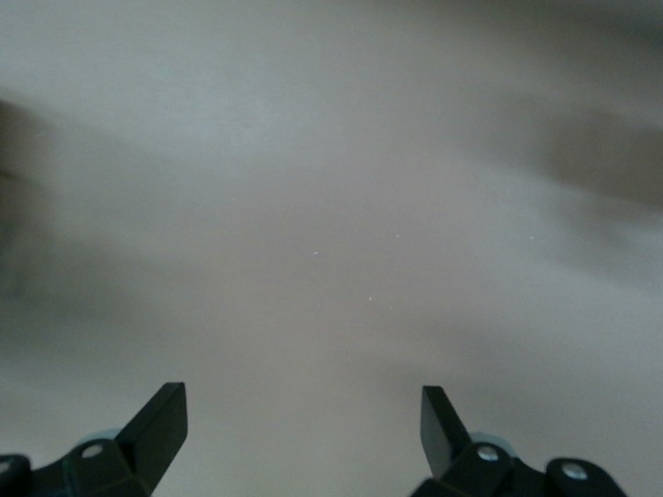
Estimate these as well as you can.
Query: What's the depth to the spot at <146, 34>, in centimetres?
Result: 51.6 centimetres
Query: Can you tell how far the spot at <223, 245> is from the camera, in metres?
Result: 0.546 metres
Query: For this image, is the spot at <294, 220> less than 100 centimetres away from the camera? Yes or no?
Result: yes
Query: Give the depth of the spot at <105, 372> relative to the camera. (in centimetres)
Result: 58.0 centimetres
